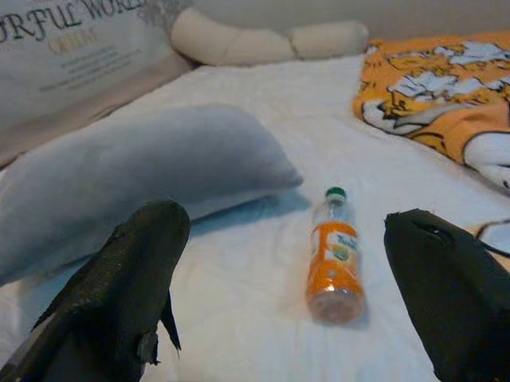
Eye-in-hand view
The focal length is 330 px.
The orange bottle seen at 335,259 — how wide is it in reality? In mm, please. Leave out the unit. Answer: 47
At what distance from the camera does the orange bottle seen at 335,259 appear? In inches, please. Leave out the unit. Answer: 13.0
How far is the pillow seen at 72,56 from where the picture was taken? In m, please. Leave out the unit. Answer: 0.933
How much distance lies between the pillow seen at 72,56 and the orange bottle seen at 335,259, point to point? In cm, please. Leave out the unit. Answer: 97.0
